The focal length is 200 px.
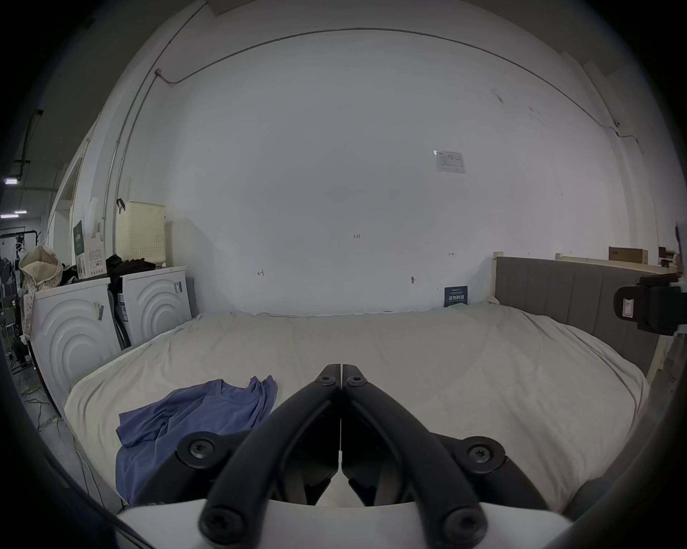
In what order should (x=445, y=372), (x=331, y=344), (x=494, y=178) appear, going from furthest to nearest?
(x=494, y=178) → (x=331, y=344) → (x=445, y=372)

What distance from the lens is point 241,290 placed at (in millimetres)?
1309

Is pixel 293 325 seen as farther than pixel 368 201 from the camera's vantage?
No

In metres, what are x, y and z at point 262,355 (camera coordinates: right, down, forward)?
(-0.295, 0.290, 0.670)

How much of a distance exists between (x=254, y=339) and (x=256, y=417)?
1.611 feet

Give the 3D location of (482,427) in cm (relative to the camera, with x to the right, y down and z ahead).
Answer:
(29.0, 31.9, 28.1)

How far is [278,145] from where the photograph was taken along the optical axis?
3.875 ft

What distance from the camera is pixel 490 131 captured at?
1.05 m

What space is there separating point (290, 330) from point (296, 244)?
56.5 centimetres

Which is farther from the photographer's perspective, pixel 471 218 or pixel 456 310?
pixel 471 218

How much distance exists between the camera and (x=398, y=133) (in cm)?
112.6

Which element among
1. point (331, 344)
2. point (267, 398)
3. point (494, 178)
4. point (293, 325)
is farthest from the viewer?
point (494, 178)

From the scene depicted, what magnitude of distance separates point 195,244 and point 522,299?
220.3 centimetres

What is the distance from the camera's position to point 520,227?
113.1 cm

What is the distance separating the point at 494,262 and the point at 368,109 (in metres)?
1.36

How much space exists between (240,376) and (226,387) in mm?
69

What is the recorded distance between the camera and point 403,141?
1.13 m

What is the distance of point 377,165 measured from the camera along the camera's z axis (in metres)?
1.17

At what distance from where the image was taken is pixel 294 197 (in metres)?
1.22

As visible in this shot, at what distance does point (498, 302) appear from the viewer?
1045mm

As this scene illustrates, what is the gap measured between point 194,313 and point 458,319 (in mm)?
1861

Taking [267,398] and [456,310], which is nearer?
[267,398]

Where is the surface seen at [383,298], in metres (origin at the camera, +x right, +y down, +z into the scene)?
(0.245, 0.147, 1.254)
